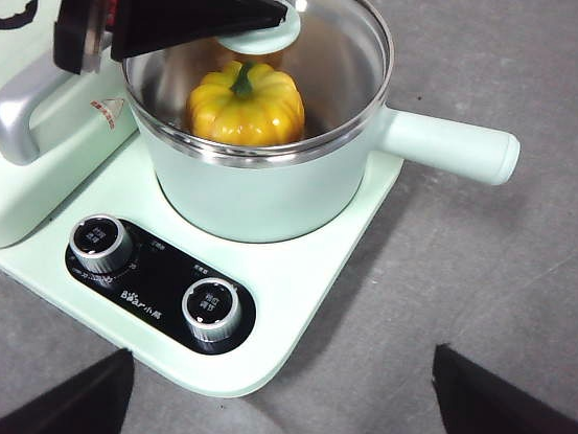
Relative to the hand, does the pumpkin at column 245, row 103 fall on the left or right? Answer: Easy: left.
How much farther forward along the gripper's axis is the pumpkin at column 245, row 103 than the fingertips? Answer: The pumpkin at column 245, row 103: 219mm.
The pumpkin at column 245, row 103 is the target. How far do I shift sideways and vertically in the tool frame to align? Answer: It's 25mm left and 50mm up in the gripper's frame.
